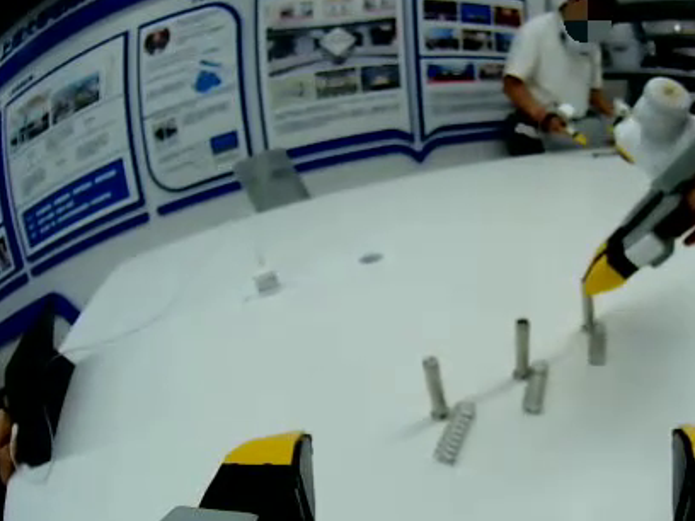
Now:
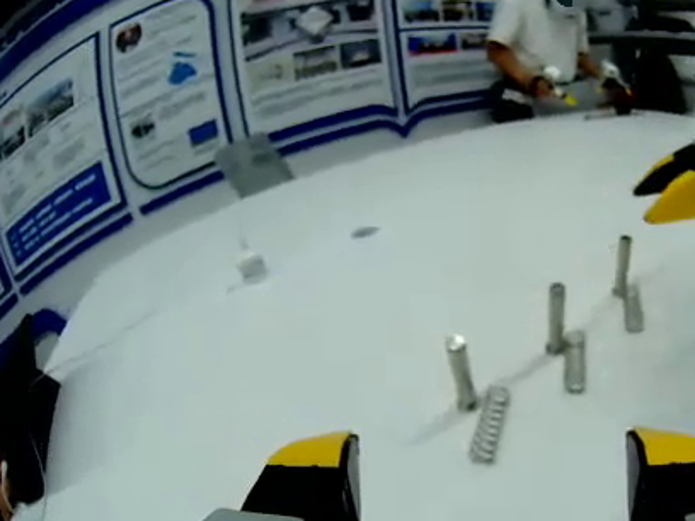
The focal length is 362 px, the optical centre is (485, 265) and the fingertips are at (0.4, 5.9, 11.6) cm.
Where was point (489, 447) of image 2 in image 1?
[452, 451]
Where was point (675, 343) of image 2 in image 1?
[633, 375]
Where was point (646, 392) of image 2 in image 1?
[597, 417]
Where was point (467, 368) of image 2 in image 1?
[440, 384]
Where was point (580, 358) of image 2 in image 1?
[540, 384]
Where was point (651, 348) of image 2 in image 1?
[610, 379]
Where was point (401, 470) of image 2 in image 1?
[376, 464]
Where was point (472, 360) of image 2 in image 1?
[445, 377]
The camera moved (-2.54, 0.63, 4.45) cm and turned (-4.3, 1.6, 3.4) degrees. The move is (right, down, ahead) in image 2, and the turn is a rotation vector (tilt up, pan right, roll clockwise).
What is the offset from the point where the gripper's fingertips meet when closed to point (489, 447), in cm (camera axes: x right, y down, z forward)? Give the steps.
Same point in image 1: (452, 451)
Lens distortion: too large to triangulate
Depth ≈ 19.8 cm
Right of the camera ≈ 0.2 cm
Down from the camera ≈ 10.9 cm
From the fingertips = (right, down, depth) - fingertips = (0.2, 10.9, 19.8) - (0.4, 5.9, 11.6) = (-0.2, 5.0, 8.2) cm
Between the fingers? no
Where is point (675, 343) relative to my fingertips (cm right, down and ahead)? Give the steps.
Same point in image 1: (633, 375)
Lens distortion: too large to triangulate
Depth ≈ 25.8 cm
Right of the camera ≈ 15.3 cm
Down from the camera ≈ 6.2 cm
From the fingertips = (right, down, depth) - fingertips = (15.3, 6.2, 25.8) - (0.4, 5.9, 11.6) = (14.9, 0.3, 14.2) cm
Between the fingers? no
